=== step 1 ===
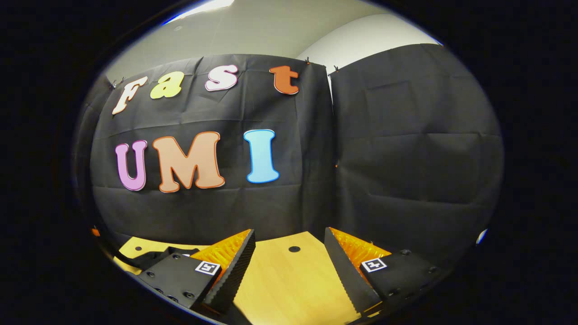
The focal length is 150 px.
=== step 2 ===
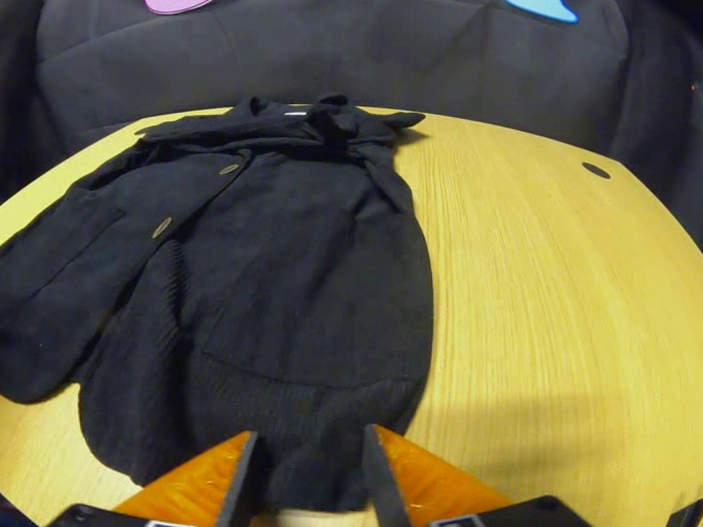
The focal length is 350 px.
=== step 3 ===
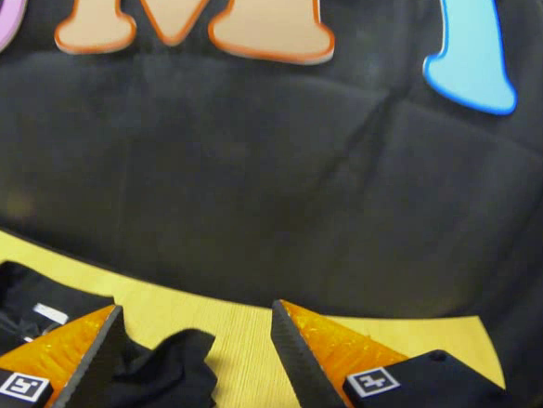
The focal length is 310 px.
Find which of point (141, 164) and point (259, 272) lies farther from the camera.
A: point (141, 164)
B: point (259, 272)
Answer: B
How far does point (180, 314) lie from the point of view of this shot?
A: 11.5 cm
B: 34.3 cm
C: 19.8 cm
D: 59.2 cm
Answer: B
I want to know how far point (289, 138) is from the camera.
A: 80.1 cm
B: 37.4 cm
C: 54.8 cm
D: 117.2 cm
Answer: B
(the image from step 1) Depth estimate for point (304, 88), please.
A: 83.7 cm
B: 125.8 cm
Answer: A
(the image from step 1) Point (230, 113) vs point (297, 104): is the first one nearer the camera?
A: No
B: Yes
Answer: B
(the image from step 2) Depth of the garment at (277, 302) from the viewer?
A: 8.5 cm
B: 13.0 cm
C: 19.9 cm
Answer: C
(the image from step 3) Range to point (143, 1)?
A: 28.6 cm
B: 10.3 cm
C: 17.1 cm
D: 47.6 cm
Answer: A
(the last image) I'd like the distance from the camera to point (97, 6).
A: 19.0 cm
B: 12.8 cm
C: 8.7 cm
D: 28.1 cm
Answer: D
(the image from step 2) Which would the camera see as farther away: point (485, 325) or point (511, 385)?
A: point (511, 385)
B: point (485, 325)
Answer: B
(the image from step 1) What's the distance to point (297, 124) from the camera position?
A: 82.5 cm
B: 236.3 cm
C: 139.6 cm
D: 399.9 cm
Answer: A
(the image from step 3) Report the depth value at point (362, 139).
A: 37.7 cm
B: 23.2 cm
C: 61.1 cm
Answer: A
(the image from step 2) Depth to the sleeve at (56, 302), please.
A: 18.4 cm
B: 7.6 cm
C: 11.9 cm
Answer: A
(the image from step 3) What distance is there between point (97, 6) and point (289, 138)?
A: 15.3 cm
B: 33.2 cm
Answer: B
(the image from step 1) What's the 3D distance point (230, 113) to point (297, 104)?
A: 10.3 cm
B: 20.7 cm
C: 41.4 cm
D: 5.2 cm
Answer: C
